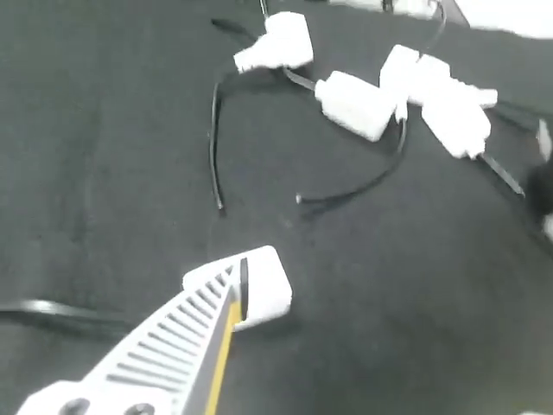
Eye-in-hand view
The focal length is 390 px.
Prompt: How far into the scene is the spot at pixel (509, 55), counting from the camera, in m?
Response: Its depth is about 0.395 meters.

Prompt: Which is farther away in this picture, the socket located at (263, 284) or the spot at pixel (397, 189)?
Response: The spot at pixel (397, 189) is more distant.

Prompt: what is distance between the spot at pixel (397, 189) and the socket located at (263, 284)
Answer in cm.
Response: That's roughly 12.7 centimeters.

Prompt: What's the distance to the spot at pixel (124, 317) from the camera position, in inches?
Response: Around 7.6 inches.

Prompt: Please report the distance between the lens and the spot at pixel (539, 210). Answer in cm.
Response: Roughly 28.1 centimeters.

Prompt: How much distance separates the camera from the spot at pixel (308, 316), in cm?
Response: It's about 21.0 centimeters away.

